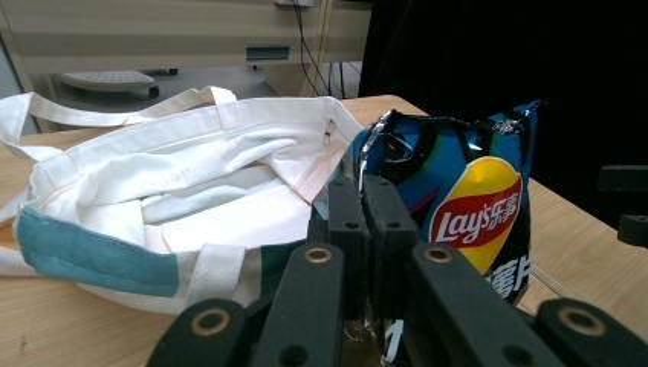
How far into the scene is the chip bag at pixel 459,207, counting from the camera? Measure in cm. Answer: about 15.8 cm
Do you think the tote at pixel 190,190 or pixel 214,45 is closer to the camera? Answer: the tote at pixel 190,190
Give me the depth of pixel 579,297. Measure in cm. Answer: about 34.9 cm
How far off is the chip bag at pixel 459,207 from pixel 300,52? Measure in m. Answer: about 1.573 m
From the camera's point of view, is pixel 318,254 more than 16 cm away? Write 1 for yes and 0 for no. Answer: 0
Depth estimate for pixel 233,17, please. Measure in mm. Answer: about 1341 mm
